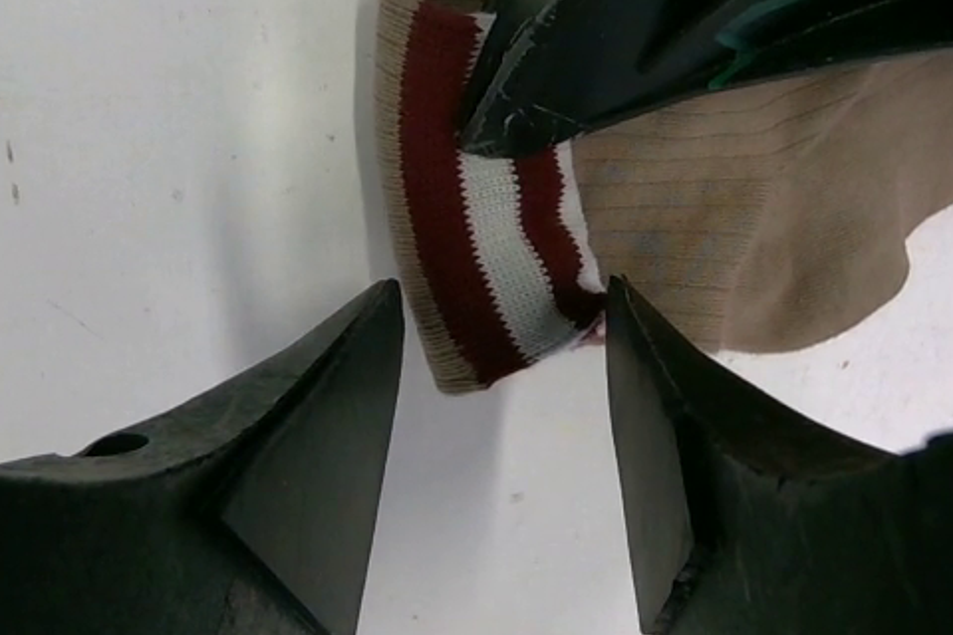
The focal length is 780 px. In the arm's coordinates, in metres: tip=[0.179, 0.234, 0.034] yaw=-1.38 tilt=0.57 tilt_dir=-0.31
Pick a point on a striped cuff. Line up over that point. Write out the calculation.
Striped cuff: pixel (501, 280)
Spot straight below the gripper: (489, 279)
Gap right in the image ≈ 0.003 m
Gap up in the image ≈ -0.002 m
Image right, in the arm's axes = (cos(yaw), sin(yaw)) = (cos(-1.38), sin(-1.38)) = (0.190, -0.982)
Image up, in the arm's axes = (-sin(yaw), cos(yaw)) = (0.982, 0.190)
Move = gap right × image right + gap up × image up = 0.003 × (0.190, -0.982) + (-0.002) × (0.982, 0.190) = (-0.001, -0.003) m
Target = tip + move = (0.179, 0.234) + (-0.001, -0.003) = (0.178, 0.231) m
Distance to move = √((-0.001)² + (-0.003)²) = 0.003 m
Already lined up (within 0.02 m)? 0.003 < 0.02, so yes
